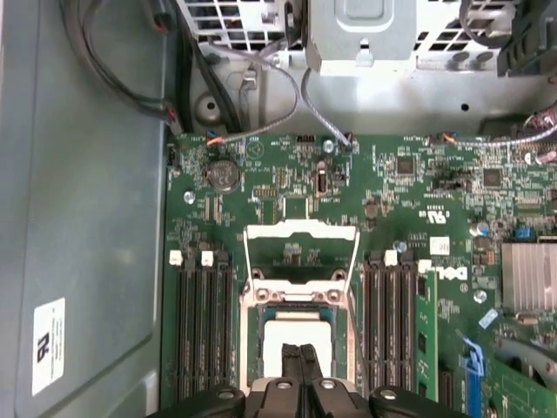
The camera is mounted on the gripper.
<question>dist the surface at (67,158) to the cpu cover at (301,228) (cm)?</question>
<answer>roughly 13.9cm</answer>
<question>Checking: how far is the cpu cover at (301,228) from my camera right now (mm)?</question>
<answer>roughly 228mm</answer>
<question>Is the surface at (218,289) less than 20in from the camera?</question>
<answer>yes</answer>
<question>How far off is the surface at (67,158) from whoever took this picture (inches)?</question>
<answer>roughly 5.3in</answer>
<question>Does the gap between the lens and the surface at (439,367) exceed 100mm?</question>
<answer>yes</answer>
